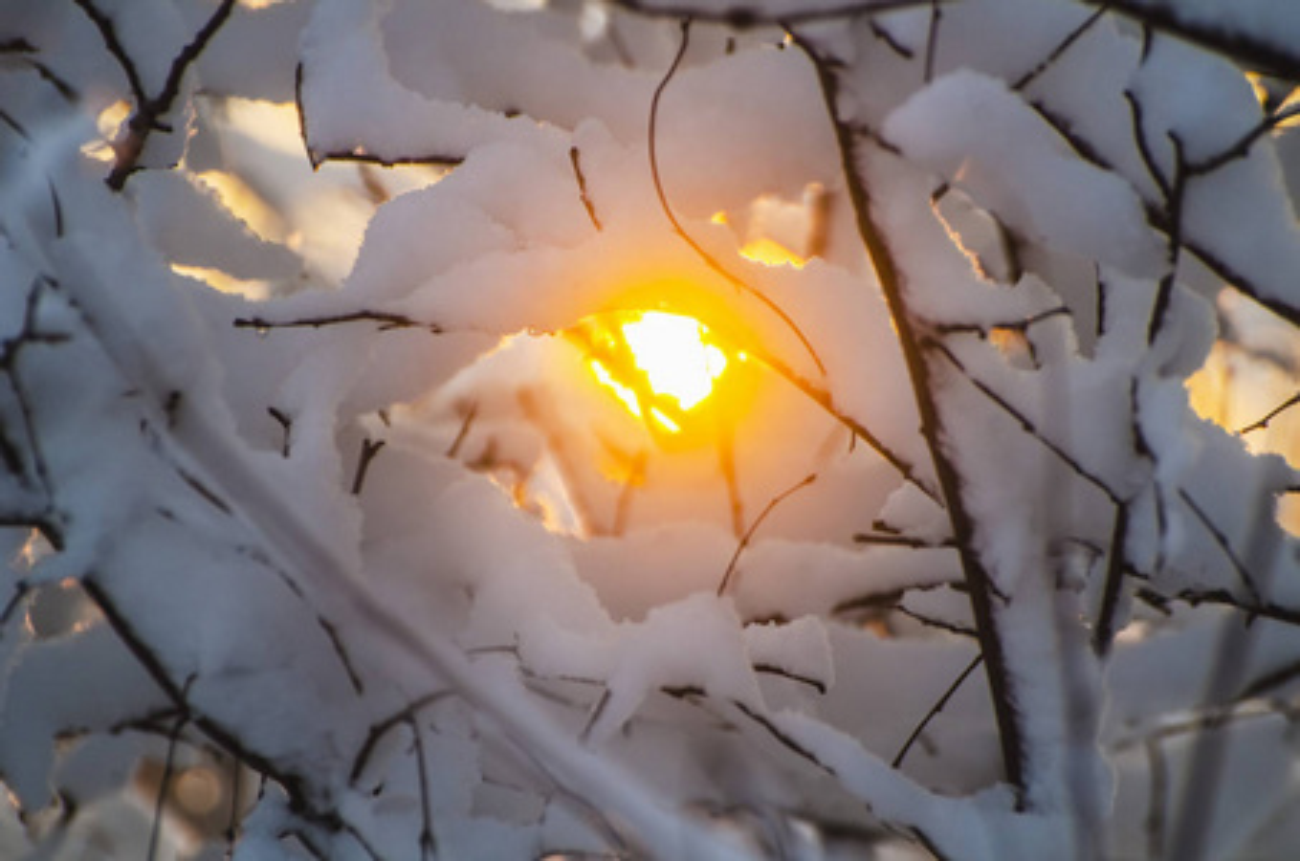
What gripper opening do I need for the diagonal branch at pixel (928, 429) (mm)? No need to be exact. Say it as you would aloud.
Twelve millimetres.

The curved twig at pixel (681, 228) — how wide is it in reality (mm)? No need to be exact. Say it as you would aloud.
Three millimetres.

Not the pixel distance, the real one: how far is the curved twig at pixel (681, 228) from the diagonal branch at pixel (928, 429) (mm)? No need to be exact. Say it as you would aloud.
One hundred sixty-nine millimetres.

distance from camera to the diagonal branch at pixel (928, 429) (mm)? No need to be exact. Say it as you would aloud.
Six hundred ninety-five millimetres.

What's the distance to the curved twig at pixel (681, 228) from the camera position (mm)? No need to be exact. Say it as you would aloud.
Seven hundred thirty-six millimetres.

